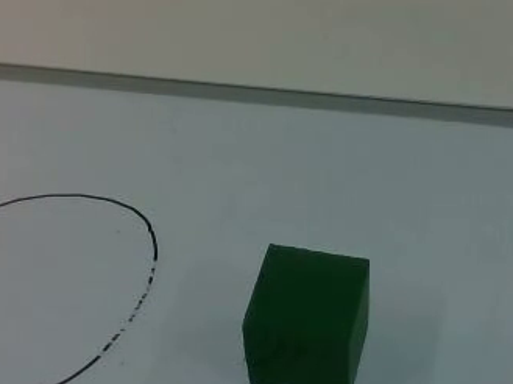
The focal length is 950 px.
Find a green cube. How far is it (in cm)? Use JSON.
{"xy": [306, 316], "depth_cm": 40.7}
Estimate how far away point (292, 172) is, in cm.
54.4
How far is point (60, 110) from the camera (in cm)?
58.7
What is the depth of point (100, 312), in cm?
47.8
